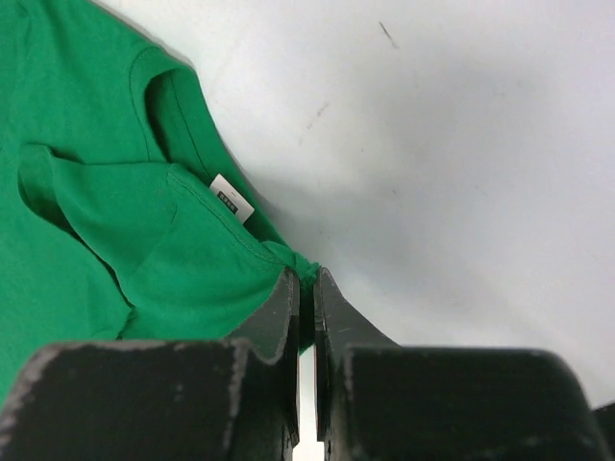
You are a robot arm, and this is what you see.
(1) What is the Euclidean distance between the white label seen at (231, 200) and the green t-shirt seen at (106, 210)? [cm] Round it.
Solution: 10
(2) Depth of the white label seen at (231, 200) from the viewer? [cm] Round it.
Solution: 19
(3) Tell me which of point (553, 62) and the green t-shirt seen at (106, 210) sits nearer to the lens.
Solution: point (553, 62)
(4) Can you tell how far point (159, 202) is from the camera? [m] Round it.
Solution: 0.22
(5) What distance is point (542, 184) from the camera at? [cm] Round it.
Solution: 14
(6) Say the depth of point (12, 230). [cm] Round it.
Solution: 30
